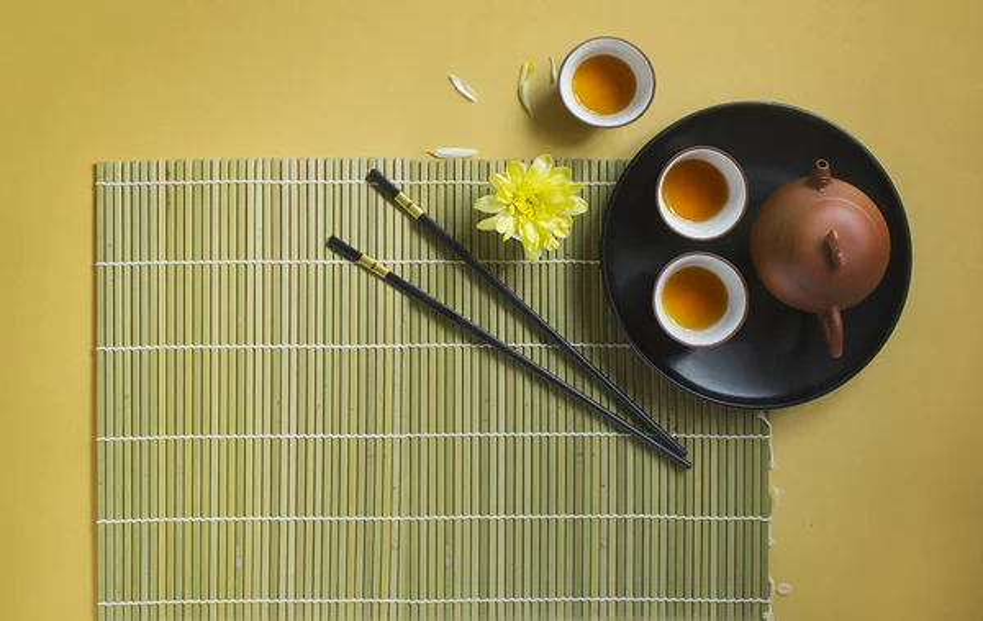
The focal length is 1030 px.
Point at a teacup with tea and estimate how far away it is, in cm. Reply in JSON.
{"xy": [700, 300], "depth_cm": 58.5}
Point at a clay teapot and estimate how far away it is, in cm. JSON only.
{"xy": [821, 248], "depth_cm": 53.9}
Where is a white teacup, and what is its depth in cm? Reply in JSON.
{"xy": [625, 58], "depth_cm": 59.6}
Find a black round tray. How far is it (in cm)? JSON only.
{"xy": [769, 325], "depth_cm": 59.7}
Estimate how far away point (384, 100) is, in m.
0.617
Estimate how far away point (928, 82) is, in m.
0.622
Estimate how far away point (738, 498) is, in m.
0.619
